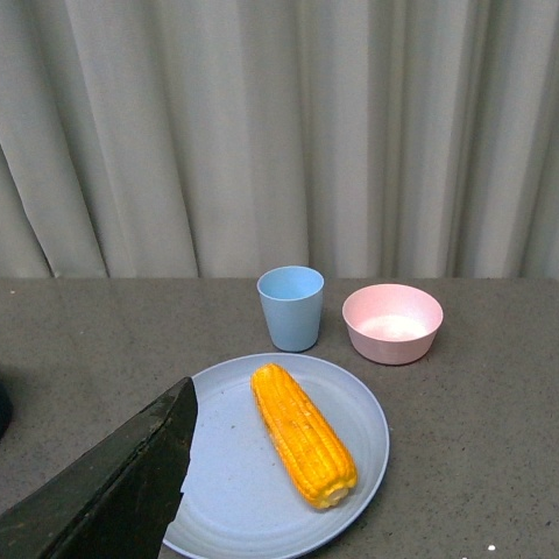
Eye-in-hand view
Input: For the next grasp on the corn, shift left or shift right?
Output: left
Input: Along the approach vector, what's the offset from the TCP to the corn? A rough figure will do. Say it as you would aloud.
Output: seventeen centimetres
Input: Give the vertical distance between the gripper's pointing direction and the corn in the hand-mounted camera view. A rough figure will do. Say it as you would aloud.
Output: down by twenty-three centimetres
